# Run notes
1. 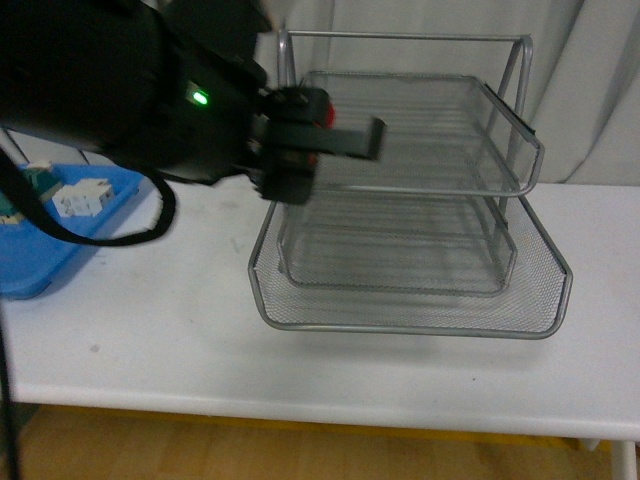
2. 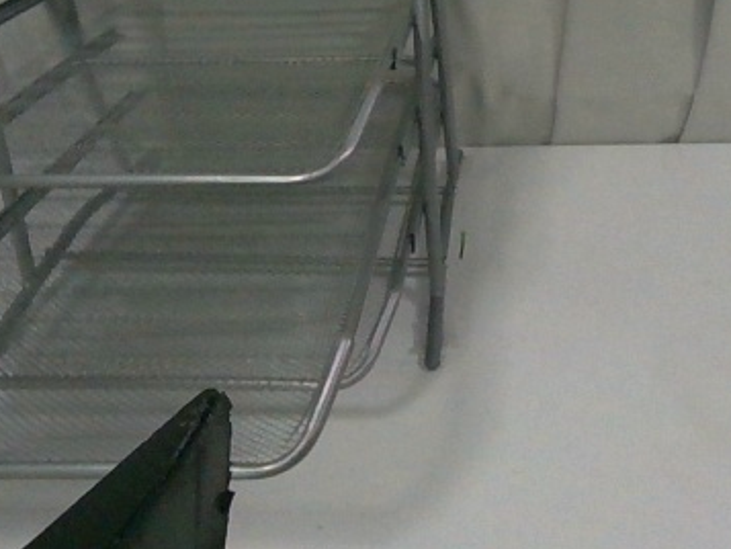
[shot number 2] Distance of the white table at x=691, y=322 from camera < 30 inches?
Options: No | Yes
Yes
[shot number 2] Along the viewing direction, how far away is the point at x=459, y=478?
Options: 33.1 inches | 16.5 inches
16.5 inches
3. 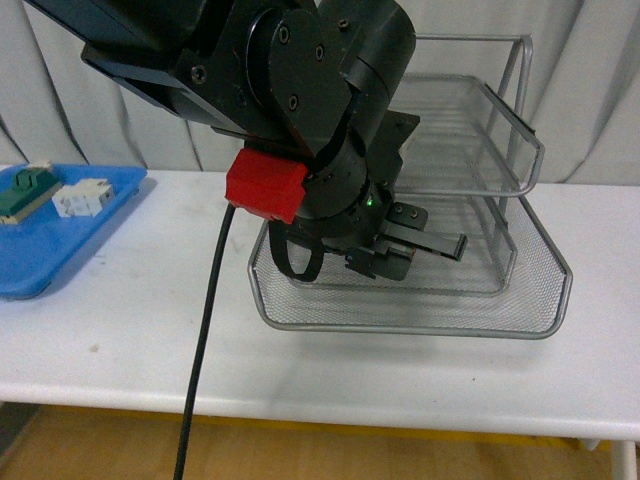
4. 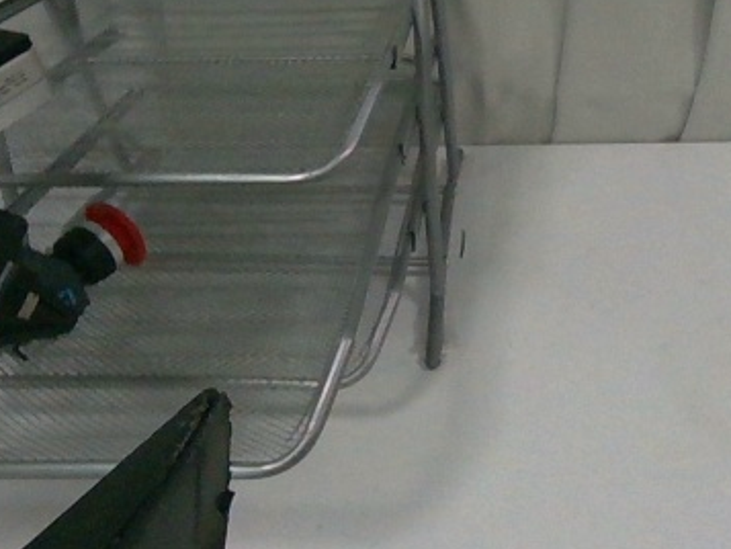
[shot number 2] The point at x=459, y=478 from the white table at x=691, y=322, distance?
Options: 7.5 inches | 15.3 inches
7.5 inches
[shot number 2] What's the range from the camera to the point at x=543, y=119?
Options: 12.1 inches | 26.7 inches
26.7 inches
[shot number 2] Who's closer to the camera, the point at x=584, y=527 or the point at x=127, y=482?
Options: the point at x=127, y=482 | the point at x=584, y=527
the point at x=127, y=482
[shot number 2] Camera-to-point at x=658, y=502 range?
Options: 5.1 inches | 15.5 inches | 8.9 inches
15.5 inches
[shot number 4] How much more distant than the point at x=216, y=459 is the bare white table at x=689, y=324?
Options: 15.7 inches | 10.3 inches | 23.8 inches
15.7 inches
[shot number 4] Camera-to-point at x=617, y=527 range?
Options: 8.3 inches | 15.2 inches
15.2 inches
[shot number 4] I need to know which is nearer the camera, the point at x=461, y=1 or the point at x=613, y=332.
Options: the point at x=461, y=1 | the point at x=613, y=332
the point at x=613, y=332
